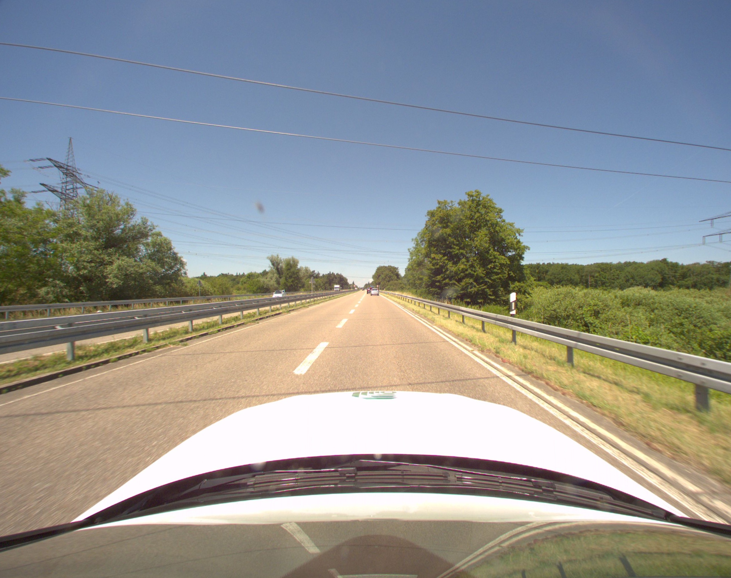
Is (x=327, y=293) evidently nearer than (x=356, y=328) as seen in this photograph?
No

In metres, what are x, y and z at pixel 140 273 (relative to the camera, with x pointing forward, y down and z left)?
(29.53, -1.45, 24.81)

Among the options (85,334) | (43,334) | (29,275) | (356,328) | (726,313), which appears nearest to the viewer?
(43,334)

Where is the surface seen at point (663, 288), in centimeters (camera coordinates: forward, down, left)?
(2369, 13, -2536)

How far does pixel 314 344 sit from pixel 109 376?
4.08 meters

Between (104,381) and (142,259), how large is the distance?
1593 inches

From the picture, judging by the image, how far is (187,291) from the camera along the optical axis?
43.0 meters

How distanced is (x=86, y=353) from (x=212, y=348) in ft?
9.25

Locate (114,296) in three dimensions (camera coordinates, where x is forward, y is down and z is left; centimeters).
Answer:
(3014, 94, 2818)

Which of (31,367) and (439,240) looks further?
(439,240)

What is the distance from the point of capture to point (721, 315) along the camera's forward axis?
15.5m

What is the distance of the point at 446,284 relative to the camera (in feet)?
84.1

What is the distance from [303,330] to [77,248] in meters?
30.3

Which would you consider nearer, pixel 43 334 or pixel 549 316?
pixel 43 334

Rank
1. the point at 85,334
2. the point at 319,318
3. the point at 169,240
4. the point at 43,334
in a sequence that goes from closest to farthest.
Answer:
the point at 43,334 → the point at 85,334 → the point at 319,318 → the point at 169,240

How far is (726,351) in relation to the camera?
869cm

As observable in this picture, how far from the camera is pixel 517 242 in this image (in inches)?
999

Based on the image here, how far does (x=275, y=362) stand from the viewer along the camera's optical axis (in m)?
5.73

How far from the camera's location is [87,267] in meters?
26.0

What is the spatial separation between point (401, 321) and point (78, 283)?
34610 millimetres

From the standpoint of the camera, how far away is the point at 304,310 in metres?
19.7

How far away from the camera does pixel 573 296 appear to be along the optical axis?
1660cm

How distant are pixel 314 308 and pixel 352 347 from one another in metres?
14.9
